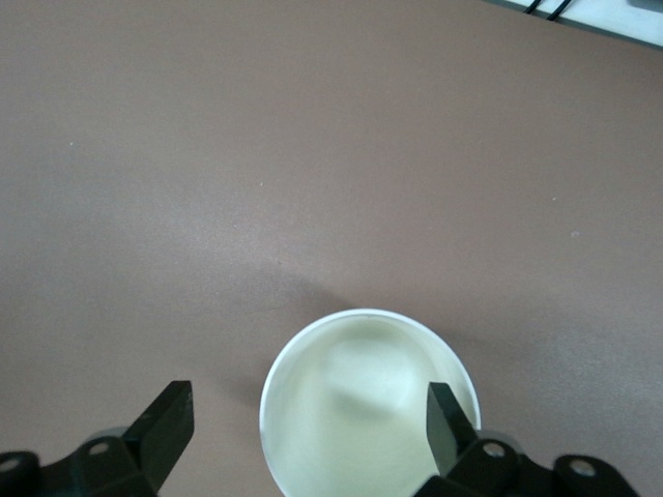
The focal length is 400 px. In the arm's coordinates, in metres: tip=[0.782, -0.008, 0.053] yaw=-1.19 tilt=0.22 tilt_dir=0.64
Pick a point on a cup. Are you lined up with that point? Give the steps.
Cup: pixel (346, 388)
Where the gripper would land: (318, 387)
Error right in the image ≈ 0.014 m
Error up in the image ≈ -0.002 m
Image right, in the arm's axes = (cos(yaw), sin(yaw)) = (cos(-1.19), sin(-1.19)) = (0.372, -0.928)
Image up, in the arm's axes = (-sin(yaw), cos(yaw)) = (0.928, 0.372)
Move = error right × image right + error up × image up = 0.014 × (0.372, -0.928) + (-0.002) × (0.928, 0.372) = (0.003, -0.014) m
New position = tip + move = (0.782, -0.008) + (0.003, -0.014) = (0.785, -0.022) m
Distance to move = √(0.003² + (-0.014)²) = 0.014 m
Lined up (within 0.02 m)? 0.014 < 0.02, so yes
